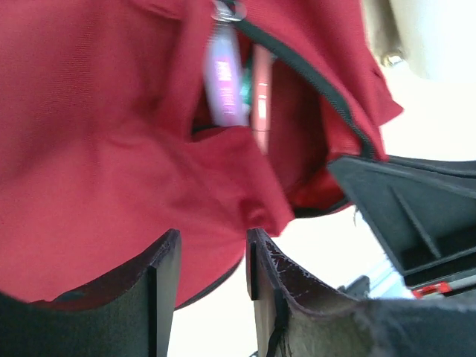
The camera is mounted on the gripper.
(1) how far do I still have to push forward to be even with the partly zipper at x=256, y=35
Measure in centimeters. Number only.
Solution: 8.7
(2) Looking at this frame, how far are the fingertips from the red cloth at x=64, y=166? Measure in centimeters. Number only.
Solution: 11.6
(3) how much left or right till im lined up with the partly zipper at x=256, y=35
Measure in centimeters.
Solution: right 1.9
